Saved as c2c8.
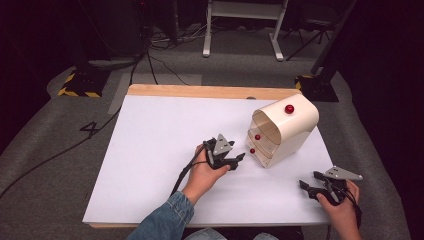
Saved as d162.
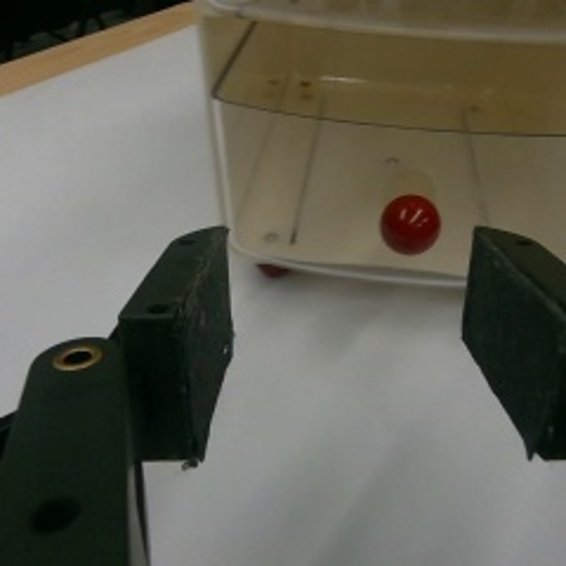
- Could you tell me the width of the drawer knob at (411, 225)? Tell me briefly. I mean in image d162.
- I'd put it at 1.7 centimetres.
